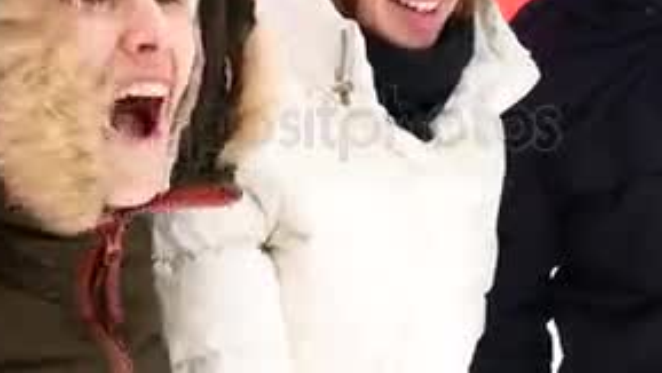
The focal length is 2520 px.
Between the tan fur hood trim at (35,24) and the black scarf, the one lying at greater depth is the black scarf.
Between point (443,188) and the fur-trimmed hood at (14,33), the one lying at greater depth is point (443,188).
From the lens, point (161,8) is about 2.2 m away.
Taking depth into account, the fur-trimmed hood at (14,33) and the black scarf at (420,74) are 0.6 m apart.
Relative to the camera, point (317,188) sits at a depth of 2.4 m.
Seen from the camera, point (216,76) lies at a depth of 2.3 m.
